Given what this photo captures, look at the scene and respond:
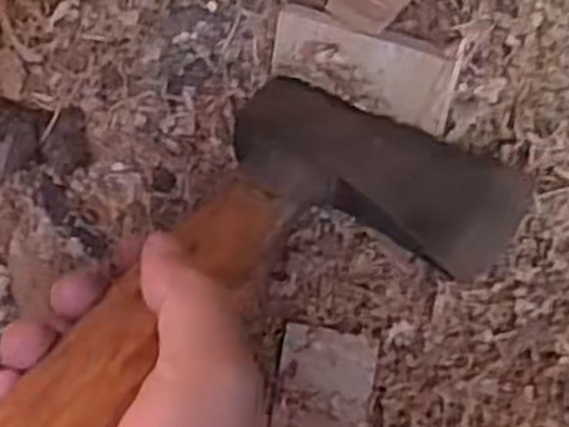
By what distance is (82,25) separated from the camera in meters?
0.391

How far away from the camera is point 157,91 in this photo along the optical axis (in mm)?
390

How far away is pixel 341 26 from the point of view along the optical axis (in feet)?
1.174

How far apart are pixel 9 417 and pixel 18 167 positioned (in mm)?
161

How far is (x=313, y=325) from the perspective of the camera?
1.231ft

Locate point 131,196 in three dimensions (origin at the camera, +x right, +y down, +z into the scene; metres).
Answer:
(-0.064, -0.007, 0.385)

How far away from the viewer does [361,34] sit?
353 mm

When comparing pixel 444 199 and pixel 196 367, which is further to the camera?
pixel 444 199

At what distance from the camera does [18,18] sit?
0.394 m

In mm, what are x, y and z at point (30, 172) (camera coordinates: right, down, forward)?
(-107, -17, 385)

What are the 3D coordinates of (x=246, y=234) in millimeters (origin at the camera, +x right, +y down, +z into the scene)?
(-13, 7, 311)

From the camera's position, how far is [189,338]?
9.93 inches

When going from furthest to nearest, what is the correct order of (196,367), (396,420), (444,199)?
(396,420) > (444,199) > (196,367)

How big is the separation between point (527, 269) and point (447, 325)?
0.038 meters

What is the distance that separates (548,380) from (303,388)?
9.3cm

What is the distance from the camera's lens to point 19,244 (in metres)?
0.387

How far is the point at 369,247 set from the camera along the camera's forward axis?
0.372 meters

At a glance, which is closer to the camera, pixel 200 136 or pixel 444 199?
pixel 444 199

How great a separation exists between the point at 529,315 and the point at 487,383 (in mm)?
31

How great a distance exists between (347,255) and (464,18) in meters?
0.102

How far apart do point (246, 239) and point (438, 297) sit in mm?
93

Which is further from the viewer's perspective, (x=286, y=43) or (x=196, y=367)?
(x=286, y=43)

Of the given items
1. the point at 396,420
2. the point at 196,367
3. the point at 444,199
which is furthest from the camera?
the point at 396,420
